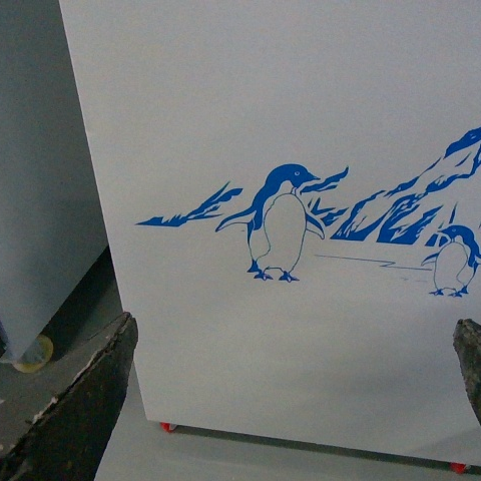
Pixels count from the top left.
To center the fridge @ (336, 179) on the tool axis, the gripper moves 2.4 inches to the right and 2.3 inches down.
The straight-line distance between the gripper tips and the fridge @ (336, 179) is 10.8 inches.
